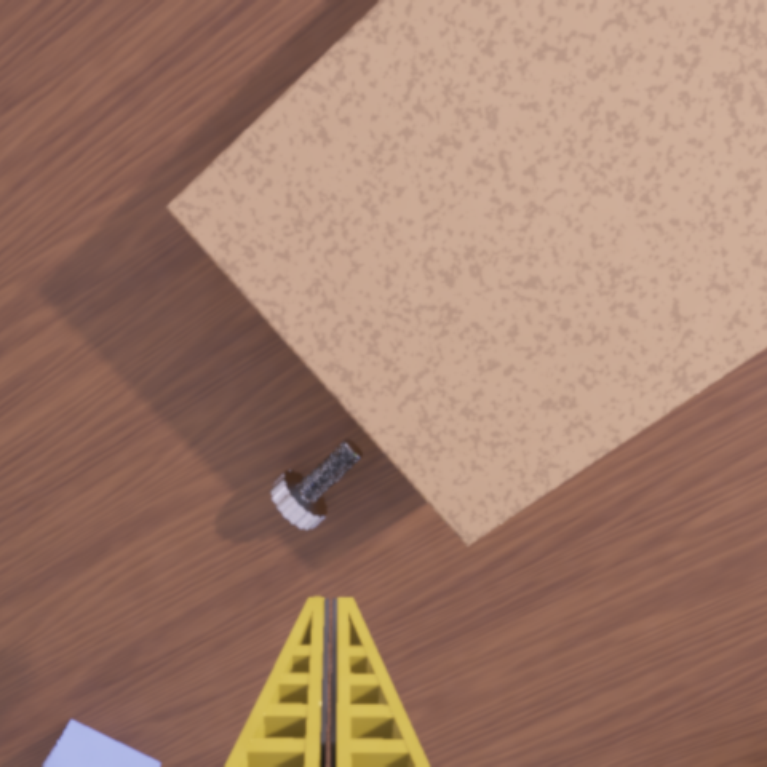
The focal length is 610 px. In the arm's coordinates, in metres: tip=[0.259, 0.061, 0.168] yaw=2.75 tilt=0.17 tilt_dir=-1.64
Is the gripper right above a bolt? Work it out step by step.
Bolt: pixel (307, 491)
Where the gripper would land: (345, 463)
Gap right in the picture ≈ -0.011 m
Gap up in the picture ≈ -0.004 m
Picture right, in the arm's axes = (cos(yaw), sin(yaw)) = (cos(2.75), sin(2.75)) = (-0.924, 0.382)
Picture up, in the arm's axes = (-sin(yaw), cos(yaw)) = (-0.382, -0.924)
Move = gap right · picture right + gap up · picture up = -0.011 · (-0.924, 0.382) + (-0.004) · (-0.382, -0.924) = (0.012, -0.001) m
Goal = tip + move = (0.259, 0.061) + (0.012, -0.001) = (0.271, 0.060) m
Distance to move = √(0.012² + (-0.001)²) = 0.012 m
Lined up (within 0.02 m)? 0.012 < 0.02, so yes
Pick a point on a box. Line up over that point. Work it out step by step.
Box: pixel (588, 210)
Where the gripper would land: (345, 463)
Gap right in the picture ≈ 0.055 m
Gap up in the picture ≈ 0.082 m
Picture right, in the arm's axes = (cos(yaw), sin(yaw)) = (cos(2.75), sin(2.75)) = (-0.924, 0.382)
Picture up, in the arm's axes = (-sin(yaw), cos(yaw)) = (-0.382, -0.924)
Move = gap right · picture right + gap up · picture up = 0.055 · (-0.924, 0.382) + 0.082 · (-0.382, -0.924) = (-0.082, -0.055) m
Goal = tip + move = (0.259, 0.061) + (-0.082, -0.055) = (0.177, 0.006) m
Distance to move = √((-0.082)² + (-0.055)²) = 0.099 m
Lined up to begin with (within 0.02 m)? 0.099 ≥ 0.02, so no
